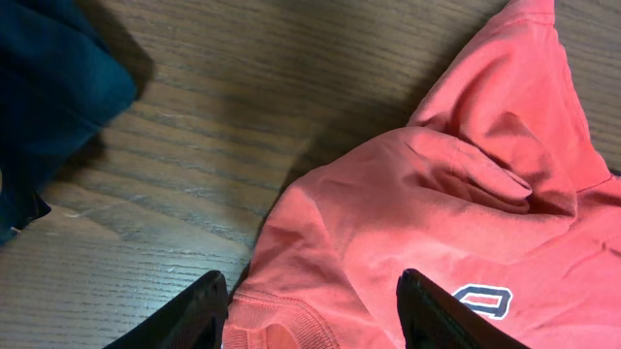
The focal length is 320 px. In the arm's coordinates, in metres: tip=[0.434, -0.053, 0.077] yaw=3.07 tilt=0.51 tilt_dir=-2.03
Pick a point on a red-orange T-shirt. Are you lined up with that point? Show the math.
Red-orange T-shirt: pixel (473, 198)
Where the gripper would land: (281, 239)
Gap right in the image ≈ 0.092 m
Gap up in the image ≈ 0.024 m
Image right, in the arm's axes = (cos(yaw), sin(yaw)) = (cos(3.07), sin(3.07)) = (-0.997, 0.072)
Image up, in the arm's axes = (-sin(yaw), cos(yaw)) = (-0.072, -0.997)
Move = gap right * image right + gap up * image up = 0.092 * (-0.997, 0.072) + 0.024 * (-0.072, -0.997) = (-0.093, -0.017) m
Target = tip + move = (0.434, -0.053) + (-0.093, -0.017) = (0.341, -0.070) m
Length of the move = sqrt((-0.093)^2 + (-0.017)^2) = 0.095 m
Lined up (within 0.02 m)? 0.095 >= 0.02, so no
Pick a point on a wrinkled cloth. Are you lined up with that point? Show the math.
Wrinkled cloth: pixel (68, 87)
Where the gripper would land: (281, 239)
Gap right in the image ≈ -0.089 m
Gap up in the image ≈ 0.069 m
Image right, in the arm's axes = (cos(yaw), sin(yaw)) = (cos(3.07), sin(3.07)) = (-0.997, 0.072)
Image up, in the arm's axes = (-sin(yaw), cos(yaw)) = (-0.072, -0.997)
Move = gap right * image right + gap up * image up = -0.089 * (-0.997, 0.072) + 0.069 * (-0.072, -0.997) = (0.084, -0.075) m
Target = tip + move = (0.434, -0.053) + (0.084, -0.075) = (0.518, -0.128) m
Length of the move = sqrt(0.084^2 + (-0.075)^2) = 0.113 m
Lined up (within 0.02 m)? 0.113 >= 0.02, so no
